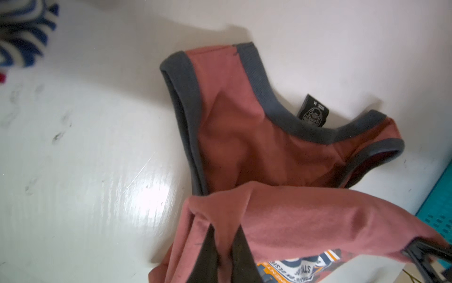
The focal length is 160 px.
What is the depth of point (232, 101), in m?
0.14
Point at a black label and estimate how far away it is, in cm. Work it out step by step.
Location: (313, 113)
Endpoints: (309, 123), (319, 102)
Apparent size = √((319 − 309)² + (123 − 102)²) = 23 px
True size ≈ 2.5 cm
Distance from the camera = focal length × true size ÷ apparent size = 160 × 2.5 ÷ 23 = 17.4 cm
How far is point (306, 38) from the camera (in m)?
0.15
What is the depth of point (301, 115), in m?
0.17
